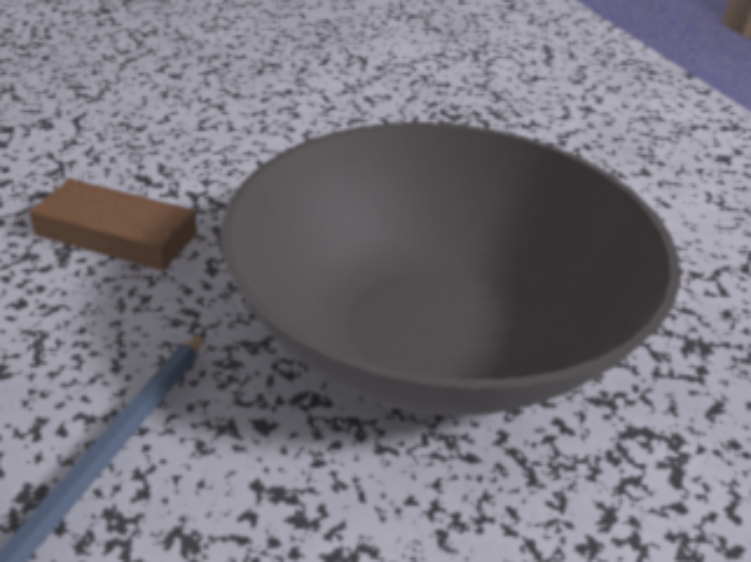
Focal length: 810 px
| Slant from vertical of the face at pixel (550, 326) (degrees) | 55 degrees |
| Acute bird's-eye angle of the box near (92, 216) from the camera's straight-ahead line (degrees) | 74 degrees |
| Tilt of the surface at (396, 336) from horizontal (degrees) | 0 degrees |
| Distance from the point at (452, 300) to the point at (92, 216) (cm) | 14.2 cm |
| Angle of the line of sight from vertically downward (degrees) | 52 degrees |
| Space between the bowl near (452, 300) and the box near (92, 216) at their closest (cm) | 4.3 cm |
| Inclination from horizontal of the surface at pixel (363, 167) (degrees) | 62 degrees |
